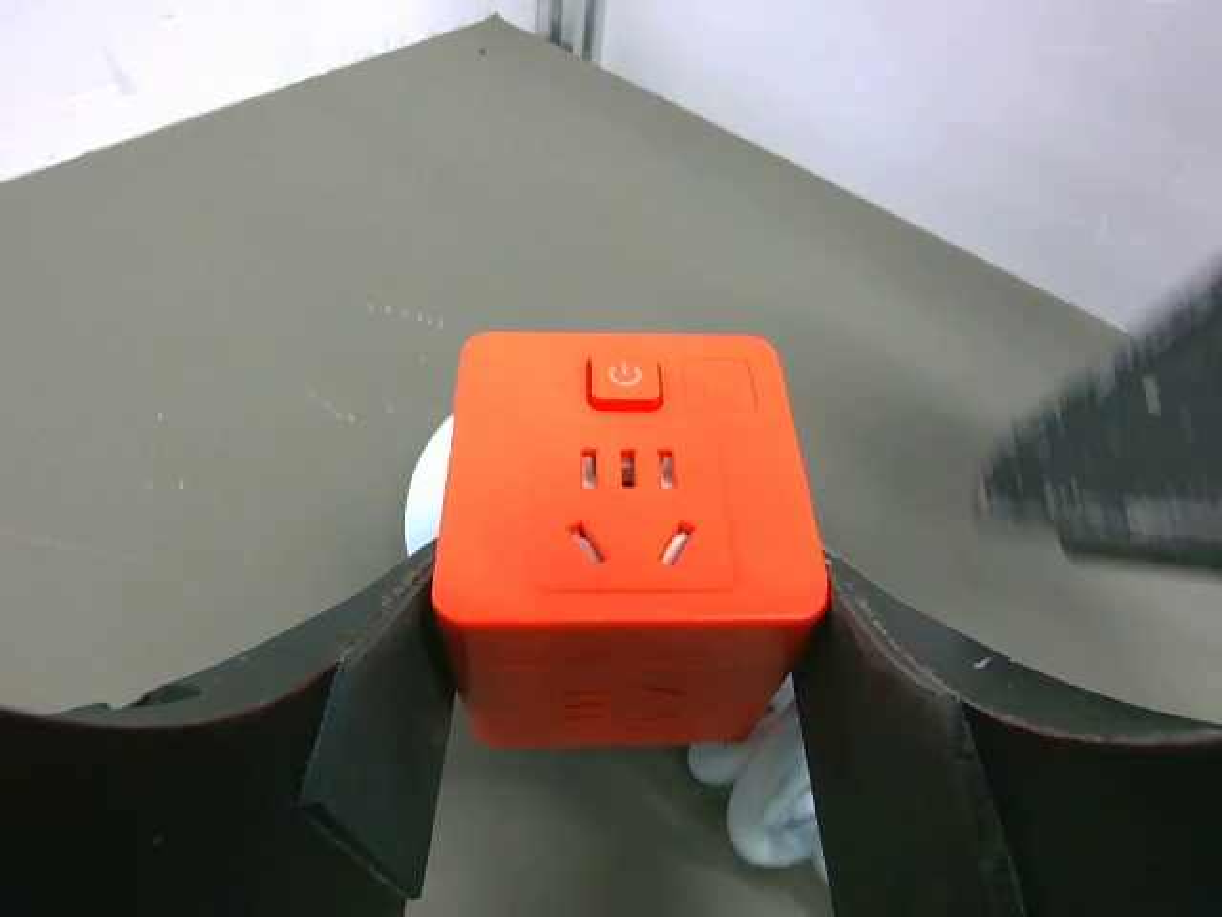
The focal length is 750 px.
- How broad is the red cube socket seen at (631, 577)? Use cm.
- Maybe 5.6 cm.
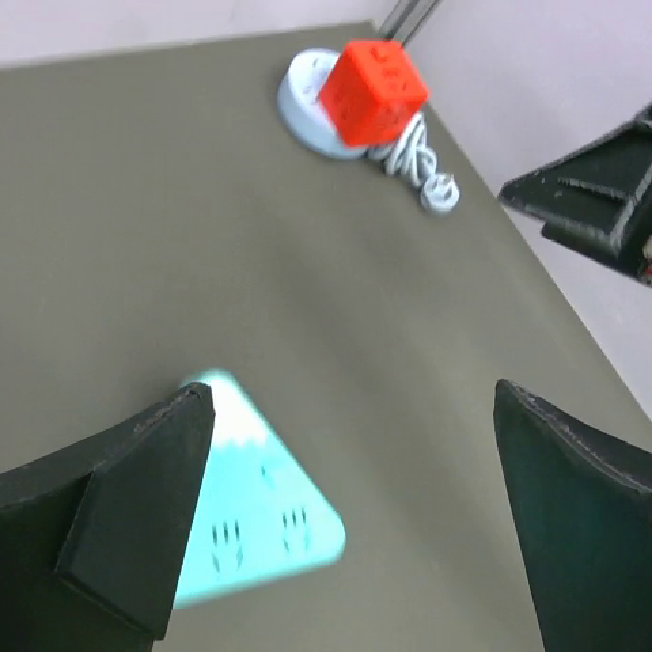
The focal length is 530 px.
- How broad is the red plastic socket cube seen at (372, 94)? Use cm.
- Maybe 8.1 cm.
